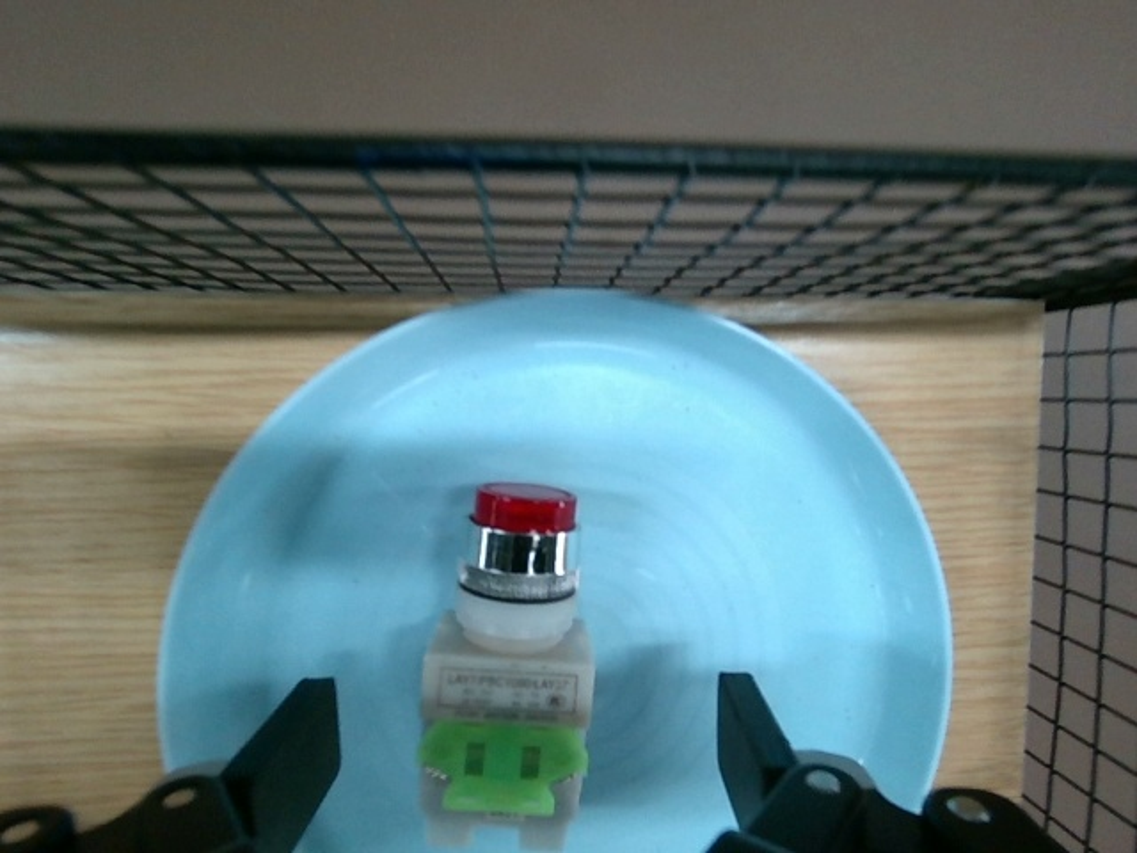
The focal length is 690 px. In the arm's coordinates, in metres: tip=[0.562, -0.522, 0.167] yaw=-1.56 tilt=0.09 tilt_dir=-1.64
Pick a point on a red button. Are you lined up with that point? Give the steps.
Red button: at (517, 663)
Spot straight below the gripper: (530, 694)
Gap right in the image ≈ -0.003 m
Gap up in the image ≈ 0.013 m
Image right, in the arm's axes = (cos(yaw), sin(yaw)) = (cos(-1.56), sin(-1.56)) = (0.011, -1.000)
Image up, in the arm's axes = (-sin(yaw), cos(yaw)) = (1.000, 0.011)
Move = gap right × image right + gap up × image up = -0.003 × (0.011, -1.000) + 0.013 × (1.000, 0.011) = (0.013, 0.003) m
New position = tip + move = (0.562, -0.522) + (0.013, 0.003) = (0.575, -0.519) m
Distance to move = √(0.013² + 0.003²) = 0.013 m
Lined up (within 0.02 m)? 0.013 < 0.02, so yes
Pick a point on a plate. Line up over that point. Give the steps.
Plate: at (764, 516)
Spot straight below the gripper: (530, 694)
Gap right in the image ≈ 0.062 m
Gap up in the image ≈ 0.038 m
Image right, in the arm's axes = (cos(yaw), sin(yaw)) = (cos(-1.56), sin(-1.56)) = (0.011, -1.000)
Image up, in the arm's axes = (-sin(yaw), cos(yaw)) = (1.000, 0.011)
Move = gap right × image right + gap up × image up = 0.062 × (0.011, -1.000) + 0.038 × (1.000, 0.011) = (0.039, -0.062) m
New position = tip + move = (0.562, -0.522) + (0.039, -0.062) = (0.601, -0.584) m
Distance to move = √(0.039² + (-0.062)²) = 0.073 m
Already lined up (within 0.02 m)? 0.073 ≥ 0.02, so no
